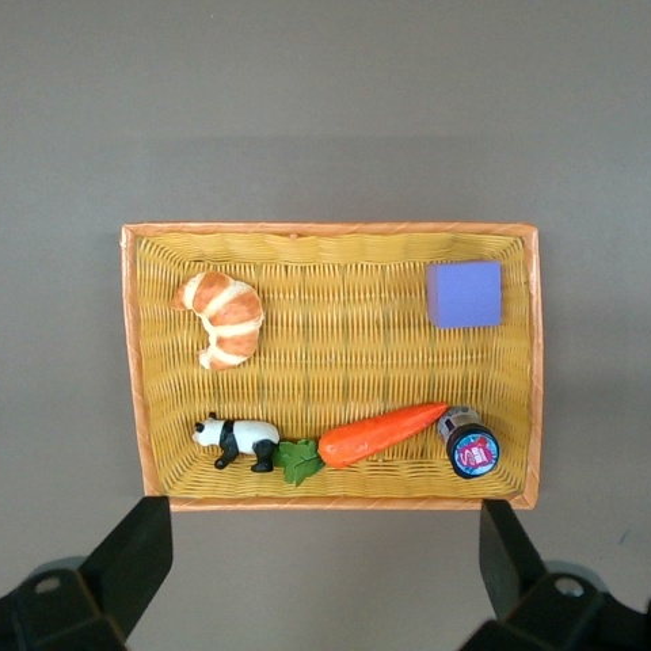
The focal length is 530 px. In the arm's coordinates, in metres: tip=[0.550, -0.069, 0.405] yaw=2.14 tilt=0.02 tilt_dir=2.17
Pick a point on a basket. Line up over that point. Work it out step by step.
Basket: at (351, 349)
Going straight down, the gripper lands at: (342, 356)
Error right in the picture ≈ 0.010 m
Error up in the picture ≈ 0.008 m
Picture right, in the arm's axes = (cos(yaw), sin(yaw)) = (cos(2.14), sin(2.14)) = (-0.539, 0.842)
Picture up, in the arm's axes = (-sin(yaw), cos(yaw)) = (-0.842, -0.539)
Move = error right × picture right + error up × picture up = 0.010 × (-0.539, 0.842) + 0.008 × (-0.842, -0.539) = (-0.012, 0.004) m
New position = tip + move = (0.550, -0.069) + (-0.012, 0.004) = (0.538, -0.065) m
Length of the move = √((-0.012)² + 0.004²) = 0.013 m
Lined up already (within 0.02 m)? 0.013 < 0.02, so yes
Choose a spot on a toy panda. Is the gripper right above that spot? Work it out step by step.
Toy panda: at (250, 437)
Going straight down, the gripper lands at: (342, 356)
Error right in the picture ≈ -0.096 m
Error up in the picture ≈ -0.078 m
Picture right, in the arm's axes = (cos(yaw), sin(yaw)) = (cos(2.14), sin(2.14)) = (-0.539, 0.842)
Picture up, in the arm's axes = (-sin(yaw), cos(yaw)) = (-0.842, -0.539)
Move = error right × picture right + error up × picture up = -0.096 × (-0.539, 0.842) + (-0.078) × (-0.842, -0.539) = (0.117, -0.039) m
New position = tip + move = (0.550, -0.069) + (0.117, -0.039) = (0.667, -0.108) m
Length of the move = √(0.117² + (-0.039)²) = 0.123 m
Lined up (within 0.02 m)? 0.123 ≥ 0.02, so no
